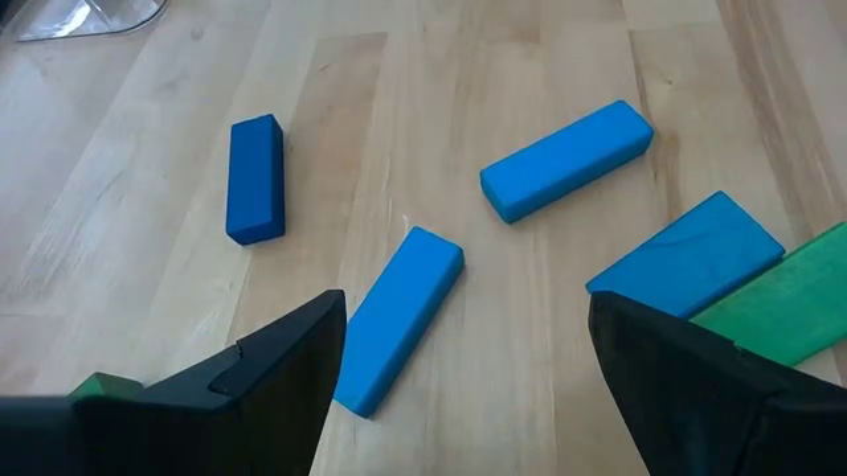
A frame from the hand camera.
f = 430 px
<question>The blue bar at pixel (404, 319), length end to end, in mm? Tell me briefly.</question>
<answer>In real life, the blue bar at pixel (404, 319) is about 75 mm long.</answer>
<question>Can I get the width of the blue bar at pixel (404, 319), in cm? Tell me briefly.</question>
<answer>Measured across, the blue bar at pixel (404, 319) comes to 2.7 cm.</answer>
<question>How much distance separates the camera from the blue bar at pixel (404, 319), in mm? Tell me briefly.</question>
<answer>In camera coordinates, the blue bar at pixel (404, 319) has a depth of 166 mm.</answer>
